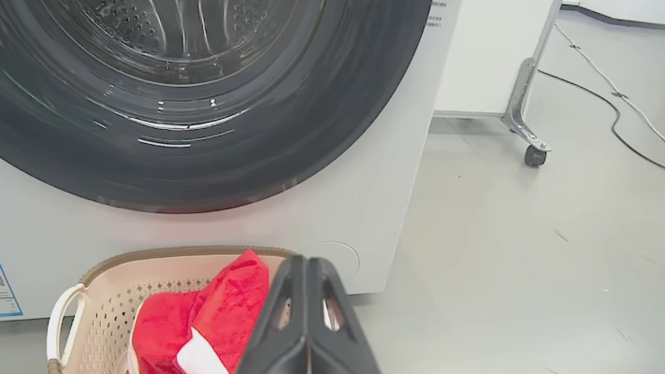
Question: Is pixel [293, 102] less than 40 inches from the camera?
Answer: yes

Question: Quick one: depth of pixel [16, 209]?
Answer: 18.8 inches

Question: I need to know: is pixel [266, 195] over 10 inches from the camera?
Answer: yes

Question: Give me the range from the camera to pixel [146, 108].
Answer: 18.1 inches

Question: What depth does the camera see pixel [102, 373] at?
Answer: 17.9 inches

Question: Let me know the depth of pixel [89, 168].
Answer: 17.1 inches

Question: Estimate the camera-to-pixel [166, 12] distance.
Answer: 17.8 inches

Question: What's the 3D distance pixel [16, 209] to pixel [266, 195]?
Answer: 11.0 inches

